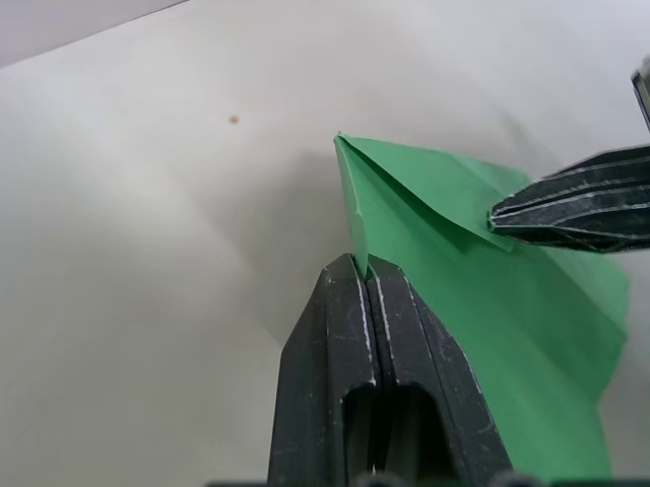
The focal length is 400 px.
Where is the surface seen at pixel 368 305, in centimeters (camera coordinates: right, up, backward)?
(0.8, -1.1, -7.1)

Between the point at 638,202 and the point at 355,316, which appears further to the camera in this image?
the point at 638,202

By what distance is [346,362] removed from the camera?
60 mm

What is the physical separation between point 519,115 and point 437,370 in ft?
0.689

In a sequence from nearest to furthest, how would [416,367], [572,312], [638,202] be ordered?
1. [416,367]
2. [638,202]
3. [572,312]

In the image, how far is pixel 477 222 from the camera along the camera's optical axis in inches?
5.35

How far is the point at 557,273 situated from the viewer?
0.162m

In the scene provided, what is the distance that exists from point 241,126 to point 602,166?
0.133 m

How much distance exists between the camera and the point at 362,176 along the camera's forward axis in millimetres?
129

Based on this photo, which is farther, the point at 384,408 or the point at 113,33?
the point at 113,33

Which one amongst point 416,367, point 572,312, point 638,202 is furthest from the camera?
point 572,312

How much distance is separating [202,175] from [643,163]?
0.152 metres

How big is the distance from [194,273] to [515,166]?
0.162 meters

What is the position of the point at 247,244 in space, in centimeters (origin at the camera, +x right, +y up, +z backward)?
(-2.7, -0.1, -14.1)

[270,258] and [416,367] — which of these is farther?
[270,258]

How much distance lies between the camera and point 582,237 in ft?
0.425

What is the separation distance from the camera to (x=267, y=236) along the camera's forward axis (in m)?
0.143

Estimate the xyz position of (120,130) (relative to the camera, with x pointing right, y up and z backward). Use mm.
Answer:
(-76, 41, -148)

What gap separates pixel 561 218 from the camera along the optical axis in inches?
5.10

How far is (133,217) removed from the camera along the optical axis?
134mm

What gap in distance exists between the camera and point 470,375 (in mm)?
61

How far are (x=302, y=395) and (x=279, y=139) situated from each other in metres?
0.126
